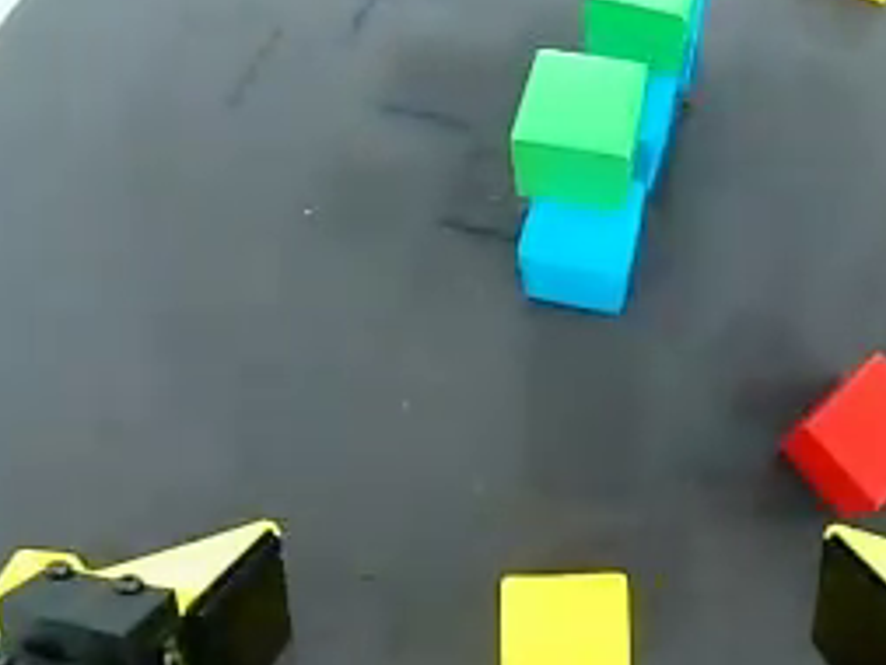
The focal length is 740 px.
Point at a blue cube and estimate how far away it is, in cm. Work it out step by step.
Position in the image: (572, 253)
Edge pixels: (522, 228), (635, 251)
Apparent span = √((635 − 522)² + (251 − 228)²) = 115 px
True span ≈ 3.1 cm
Distance from the camera = focal length × true span ÷ apparent span = 740 × 3.1 ÷ 115 = 19.9 cm
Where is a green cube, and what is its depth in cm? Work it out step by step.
Position in the image: (572, 138)
Edge pixels: (566, 200), (588, 58)
Apparent span = √((588 − 566)² + (200 − 58)²) = 144 px
True span ≈ 3.8 cm
Distance from the camera = focal length × true span ÷ apparent span = 740 × 3.8 ÷ 144 = 19.5 cm
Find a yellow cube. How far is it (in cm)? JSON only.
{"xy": [565, 621], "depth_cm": 16.2}
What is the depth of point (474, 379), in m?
0.217
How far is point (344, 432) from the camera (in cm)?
21.1
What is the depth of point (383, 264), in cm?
23.3
